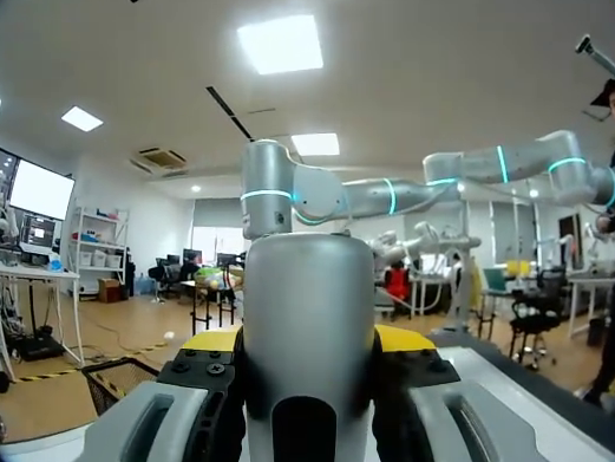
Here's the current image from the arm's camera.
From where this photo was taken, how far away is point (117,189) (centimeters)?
Approximately 382 cm.
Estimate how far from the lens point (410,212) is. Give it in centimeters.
That's 62 cm.
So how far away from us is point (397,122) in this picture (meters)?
It's roughly 2.68 m from the lens.
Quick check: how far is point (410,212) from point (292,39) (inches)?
Straight line: 66 in.
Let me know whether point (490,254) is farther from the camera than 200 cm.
Yes.
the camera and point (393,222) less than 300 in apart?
Yes.
